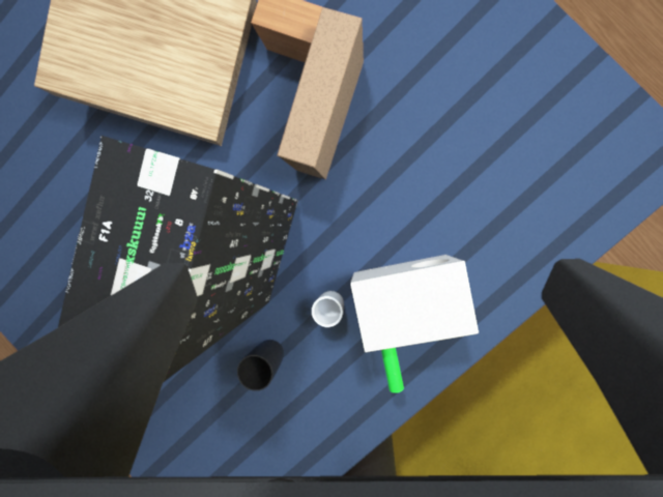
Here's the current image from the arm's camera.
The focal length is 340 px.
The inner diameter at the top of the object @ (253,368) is 1.4 in.
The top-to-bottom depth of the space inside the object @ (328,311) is 1.2 in.
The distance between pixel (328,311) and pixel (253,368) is 4.1 in.
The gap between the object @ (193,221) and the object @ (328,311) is 2.1 in.
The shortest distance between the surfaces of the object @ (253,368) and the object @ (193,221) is 1.6 in.
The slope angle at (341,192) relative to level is 0°.
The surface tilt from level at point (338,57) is 0°.
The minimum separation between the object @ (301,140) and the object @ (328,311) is 4.9 in.
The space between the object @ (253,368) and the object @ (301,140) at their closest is 7.5 in.
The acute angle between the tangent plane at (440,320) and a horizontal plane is 0°.
